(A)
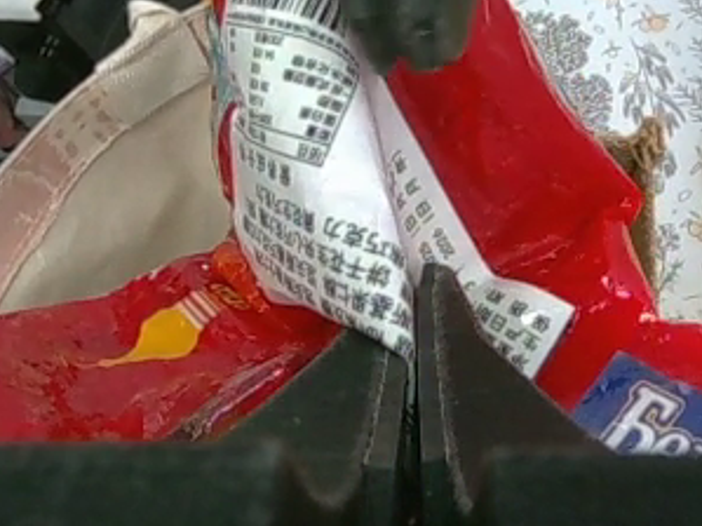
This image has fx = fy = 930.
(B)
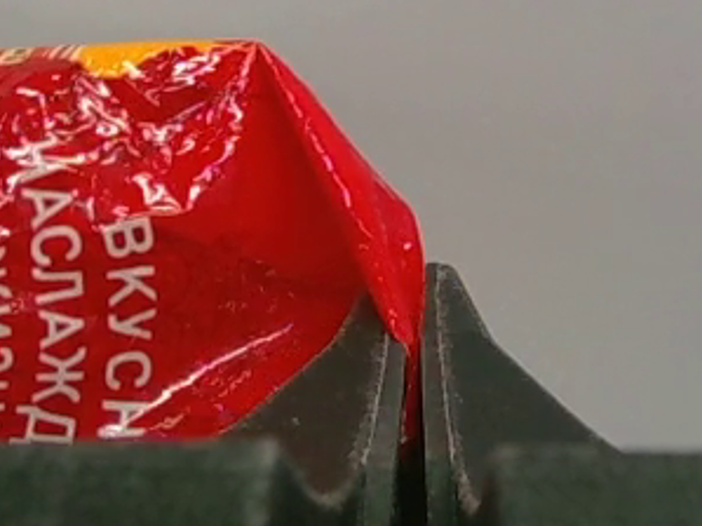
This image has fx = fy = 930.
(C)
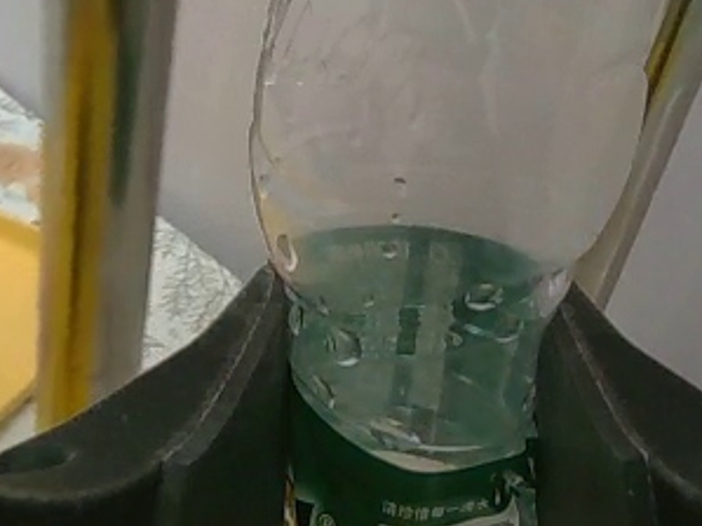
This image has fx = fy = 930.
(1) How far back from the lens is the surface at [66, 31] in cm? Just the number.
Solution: 17.7
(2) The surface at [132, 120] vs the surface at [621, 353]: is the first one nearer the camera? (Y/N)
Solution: N
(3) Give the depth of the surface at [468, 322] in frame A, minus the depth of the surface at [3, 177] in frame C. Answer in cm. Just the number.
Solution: -38.2
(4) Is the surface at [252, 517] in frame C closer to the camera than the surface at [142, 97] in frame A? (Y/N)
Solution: Y
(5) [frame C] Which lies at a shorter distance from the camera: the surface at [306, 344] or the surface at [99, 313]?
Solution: surface at [306, 344]
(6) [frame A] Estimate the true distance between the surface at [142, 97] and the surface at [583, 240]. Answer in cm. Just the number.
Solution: 22.7
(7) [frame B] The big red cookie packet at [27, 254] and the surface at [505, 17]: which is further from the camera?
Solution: surface at [505, 17]
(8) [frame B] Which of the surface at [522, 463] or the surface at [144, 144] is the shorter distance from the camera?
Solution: surface at [522, 463]
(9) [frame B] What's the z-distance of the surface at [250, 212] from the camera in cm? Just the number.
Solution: 14.3
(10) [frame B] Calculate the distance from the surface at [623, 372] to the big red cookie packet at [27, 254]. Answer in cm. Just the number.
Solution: 29.3
